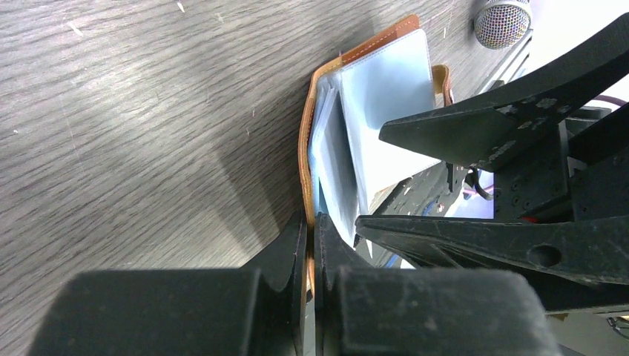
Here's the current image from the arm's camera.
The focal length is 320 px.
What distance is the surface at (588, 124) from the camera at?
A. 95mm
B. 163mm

B

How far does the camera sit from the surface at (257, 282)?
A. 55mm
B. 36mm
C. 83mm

B

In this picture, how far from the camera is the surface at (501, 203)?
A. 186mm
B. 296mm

A

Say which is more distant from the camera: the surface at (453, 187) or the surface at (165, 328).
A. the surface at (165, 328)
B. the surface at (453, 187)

B

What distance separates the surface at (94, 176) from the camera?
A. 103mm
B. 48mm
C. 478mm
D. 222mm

A

